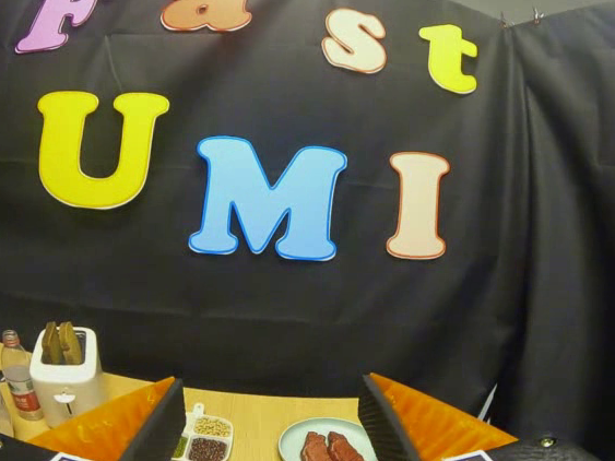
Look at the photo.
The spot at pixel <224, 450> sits 491 mm from the camera.
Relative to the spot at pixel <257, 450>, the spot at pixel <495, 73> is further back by 427 mm.
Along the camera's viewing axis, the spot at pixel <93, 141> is 661 mm out.
